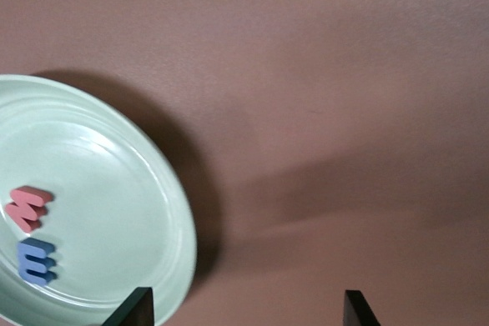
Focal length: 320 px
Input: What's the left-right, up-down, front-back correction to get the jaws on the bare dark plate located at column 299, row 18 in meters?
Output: Not in frame.
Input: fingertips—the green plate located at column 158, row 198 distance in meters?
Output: Approx. 0.102 metres.
